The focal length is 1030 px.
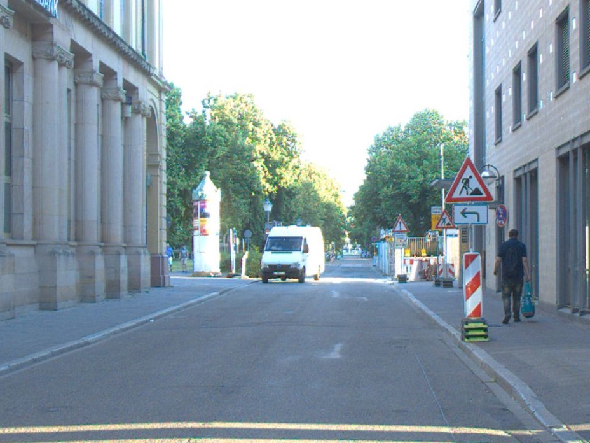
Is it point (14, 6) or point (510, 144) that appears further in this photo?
point (510, 144)

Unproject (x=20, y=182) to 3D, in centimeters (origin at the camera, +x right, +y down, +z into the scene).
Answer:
(-617, -82, 2374)

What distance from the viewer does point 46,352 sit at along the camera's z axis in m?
16.0

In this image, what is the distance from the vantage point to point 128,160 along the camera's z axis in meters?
33.6

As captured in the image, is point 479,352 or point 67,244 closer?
point 479,352

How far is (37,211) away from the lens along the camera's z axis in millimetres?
24318

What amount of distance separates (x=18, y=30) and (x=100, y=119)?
735 centimetres

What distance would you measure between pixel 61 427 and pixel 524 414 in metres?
4.33

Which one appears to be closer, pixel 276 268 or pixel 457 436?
pixel 457 436

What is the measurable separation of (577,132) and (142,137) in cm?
1787

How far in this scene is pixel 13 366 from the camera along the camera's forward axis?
14.1 metres

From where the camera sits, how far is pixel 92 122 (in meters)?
28.0

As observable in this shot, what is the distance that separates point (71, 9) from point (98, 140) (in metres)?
3.98

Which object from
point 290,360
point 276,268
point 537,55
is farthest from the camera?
point 276,268

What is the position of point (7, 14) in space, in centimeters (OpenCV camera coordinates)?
(-570, -391, 2101)

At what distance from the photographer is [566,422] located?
9.11 meters

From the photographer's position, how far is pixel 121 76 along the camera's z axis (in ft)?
102

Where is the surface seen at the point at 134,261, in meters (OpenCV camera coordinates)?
(-5.13, 1.23, 33.39)

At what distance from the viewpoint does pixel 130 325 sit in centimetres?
2121

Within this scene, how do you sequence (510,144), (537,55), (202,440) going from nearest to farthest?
1. (202,440)
2. (537,55)
3. (510,144)

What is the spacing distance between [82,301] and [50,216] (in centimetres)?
390

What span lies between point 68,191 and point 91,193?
8.35 feet

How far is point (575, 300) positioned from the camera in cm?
1998
